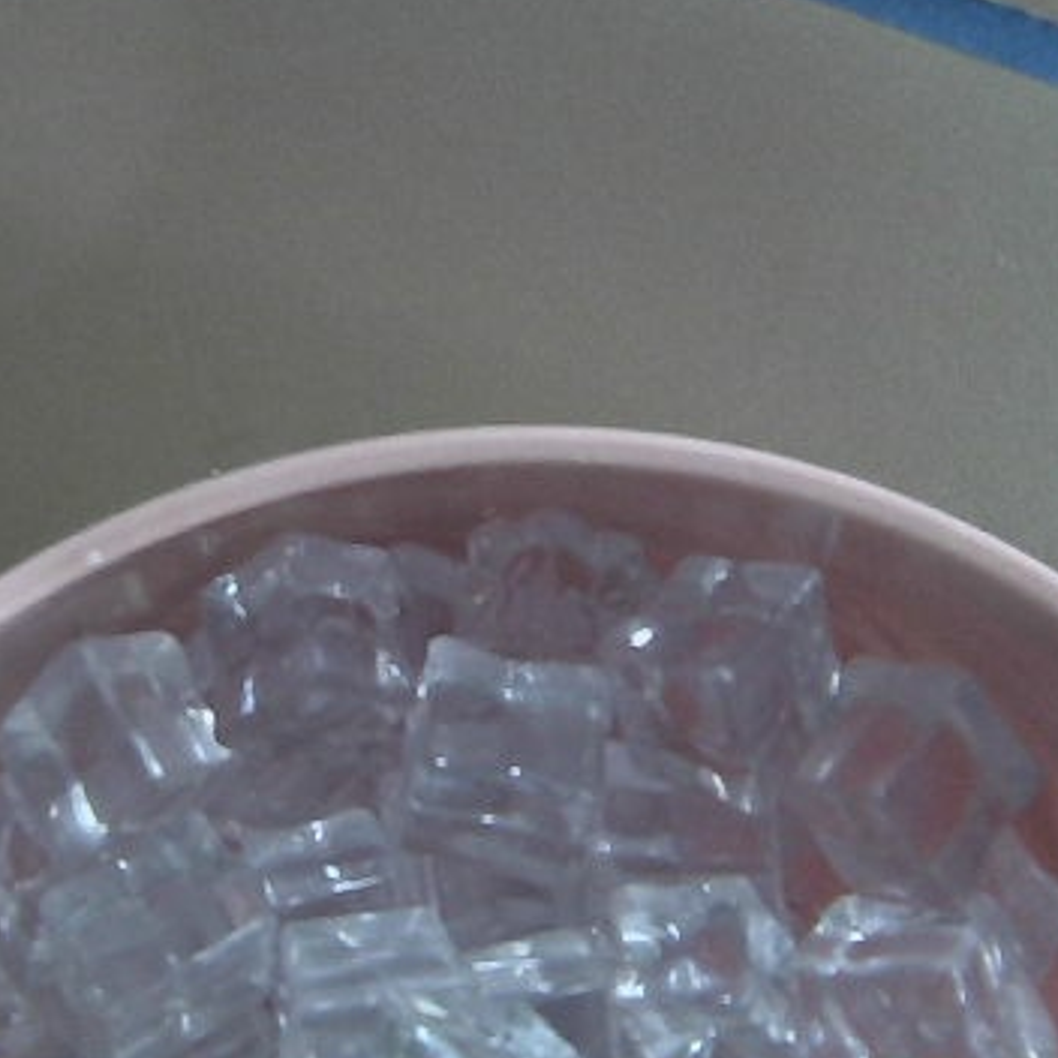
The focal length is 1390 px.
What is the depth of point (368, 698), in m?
0.18
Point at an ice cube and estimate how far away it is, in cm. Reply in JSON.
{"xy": [103, 746], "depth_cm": 18.5}
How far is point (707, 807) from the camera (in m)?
0.18
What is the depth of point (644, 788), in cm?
18.0
